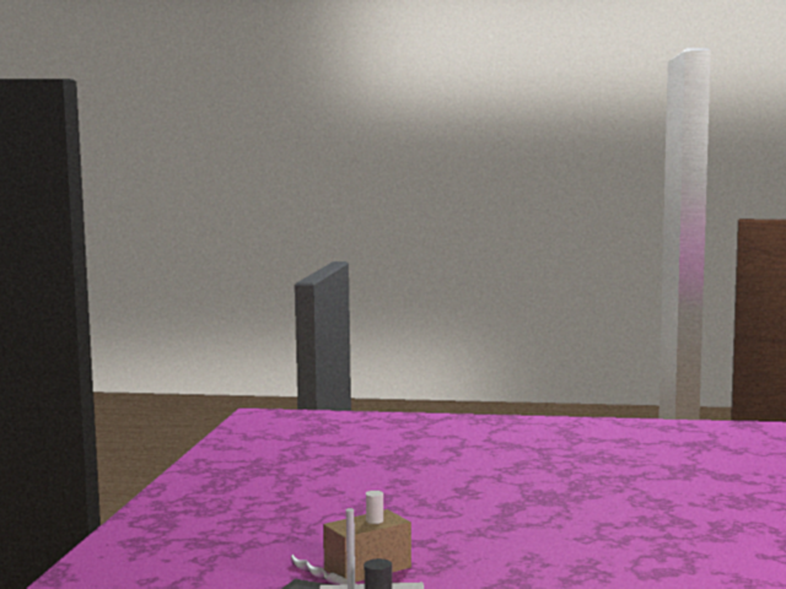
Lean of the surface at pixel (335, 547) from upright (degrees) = 0 deg
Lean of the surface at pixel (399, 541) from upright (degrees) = 0 deg
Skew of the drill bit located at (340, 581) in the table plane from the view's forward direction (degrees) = 40 deg
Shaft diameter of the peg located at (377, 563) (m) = 0.022 m
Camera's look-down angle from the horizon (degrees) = 9 deg
